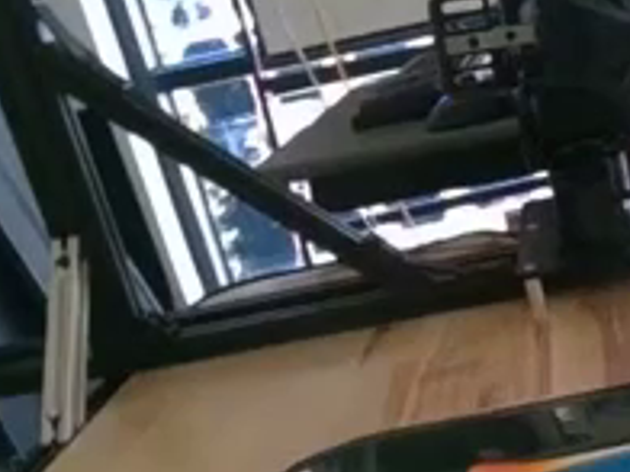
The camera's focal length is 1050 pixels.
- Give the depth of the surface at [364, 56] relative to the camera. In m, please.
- 3.48 m
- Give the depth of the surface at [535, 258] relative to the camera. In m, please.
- 0.76 m
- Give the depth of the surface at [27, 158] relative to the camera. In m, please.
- 0.81 m
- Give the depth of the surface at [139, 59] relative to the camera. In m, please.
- 3.83 m
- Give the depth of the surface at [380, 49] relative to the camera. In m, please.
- 3.46 m
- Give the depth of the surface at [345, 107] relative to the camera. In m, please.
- 1.42 m
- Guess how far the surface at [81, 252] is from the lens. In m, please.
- 0.82 m
